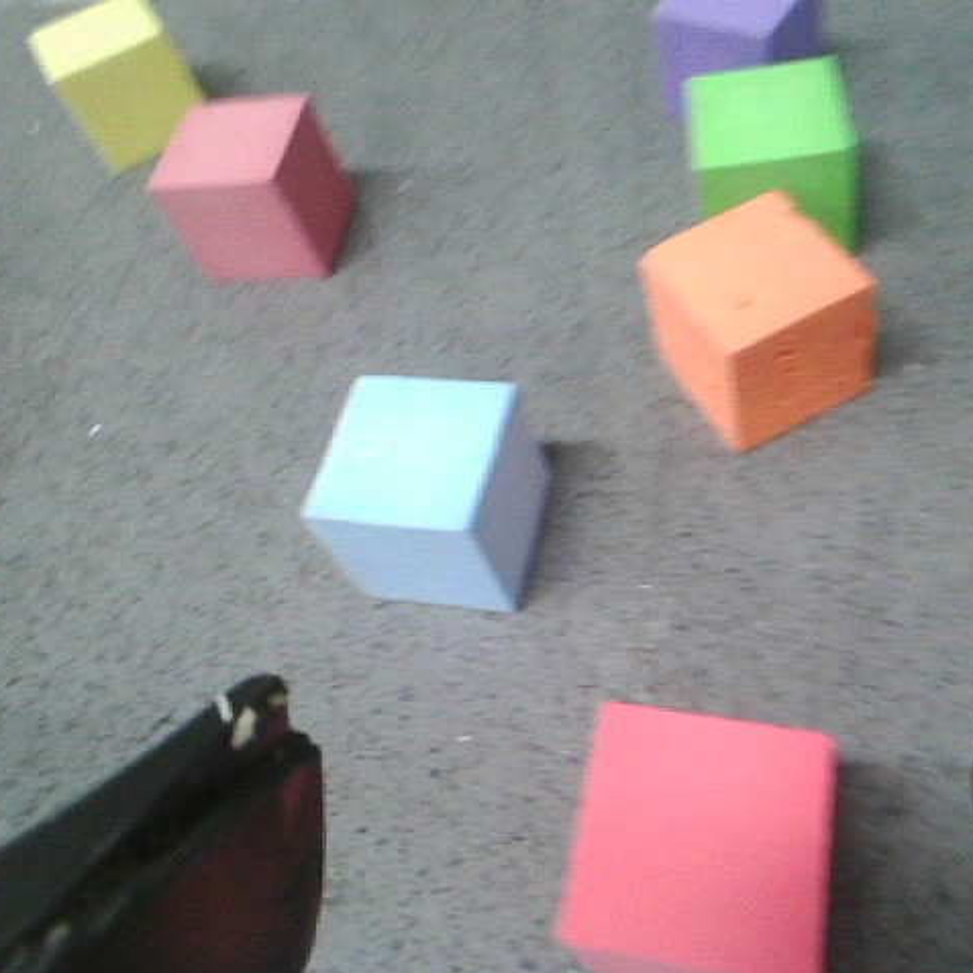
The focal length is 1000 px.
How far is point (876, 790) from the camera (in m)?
0.310
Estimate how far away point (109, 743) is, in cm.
35.8
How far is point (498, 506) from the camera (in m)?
0.341
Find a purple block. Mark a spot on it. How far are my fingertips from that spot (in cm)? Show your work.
Where the fingertips would meet: at (645, 741), depth ≈ 11.7 cm
Purple block: at (704, 35), depth ≈ 45.6 cm
Ahead = object depth − fingertip depth = 45.6 − 11.7 = 33.9 cm
Right of the fingertips ≈ 3.5 cm
Down from the fingertips ≈ -22.6 cm
Total distance = √(ahead² + right² + down²) = √(33.9² + 3.5² + (-22.6)²) = 40.9 cm
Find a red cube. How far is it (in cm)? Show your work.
Position in the image: (704, 825)
Edges: (575, 834), (829, 871)
Size in pixels = √((829 − 575)² + (871 − 834)²) = 257 px
Real size ≈ 6.3 cm
Distance = focal length × real size / size in pixels = 1000 × 6.3 / 257 = 24.5 cm
